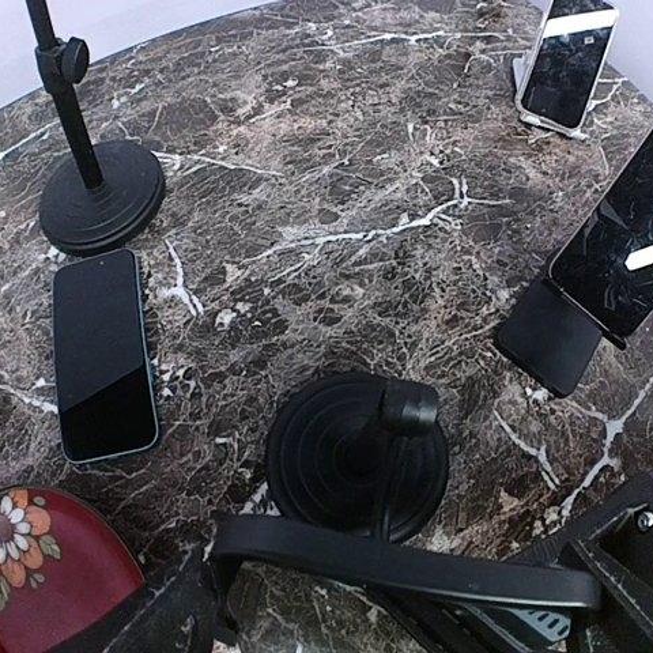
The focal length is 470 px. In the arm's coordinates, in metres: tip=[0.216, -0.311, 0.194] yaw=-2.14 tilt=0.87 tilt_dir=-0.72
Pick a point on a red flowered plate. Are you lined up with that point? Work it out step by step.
Red flowered plate: at (29, 573)
Going straight down, the gripper lands at: (389, 574)
Error right in the image ≈ -0.195 m
Error up in the image ≈ -0.040 m
Image right, in the arm's axes = (cos(yaw), sin(yaw)) = (cos(-2.14), sin(-2.14)) = (-0.539, -0.842)
Image up, in the arm's axes = (-sin(yaw), cos(yaw)) = (0.842, -0.539)
Move = error right · image right + error up · image up = -0.195 · (-0.539, -0.842) + (-0.040) · (0.842, -0.539) = (0.071, 0.186) m
Goal = tip + move = (0.216, -0.311) + (0.071, 0.186) = (0.287, -0.125) m
Distance to move = √(0.071² + 0.186²) = 0.199 m
Lined up (within 0.02 m)? 0.199 ≥ 0.02, so no
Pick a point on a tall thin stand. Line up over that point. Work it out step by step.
Tall thin stand: at (91, 191)
Going straight down, the gripper lands at: (389, 574)
Error right in the image ≈ -0.199 m
Error up in the image ≈ 0.237 m
Image right, in the arm's axes = (cos(yaw), sin(yaw)) = (cos(-2.14), sin(-2.14)) = (-0.539, -0.842)
Image up, in the arm's axes = (-sin(yaw), cos(yaw)) = (0.842, -0.539)
Move = error right · image right + error up · image up = -0.199 · (-0.539, -0.842) + 0.237 · (0.842, -0.539) = (0.307, 0.040) m
Goal = tip + move = (0.216, -0.311) + (0.307, 0.040) = (0.523, -0.271) m
Distance to move = √(0.307² + 0.040²) = 0.310 m
Lined up before moving (within 0.02 m)? 0.310 ≥ 0.02, so no
